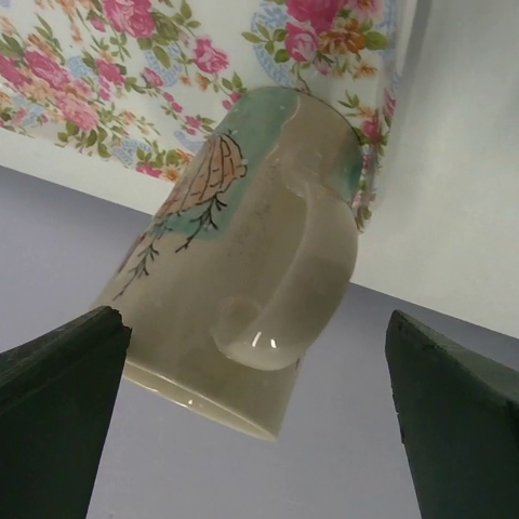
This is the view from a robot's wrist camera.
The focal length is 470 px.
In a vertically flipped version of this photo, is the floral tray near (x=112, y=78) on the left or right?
Left.
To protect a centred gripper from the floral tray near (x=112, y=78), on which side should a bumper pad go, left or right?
Left.
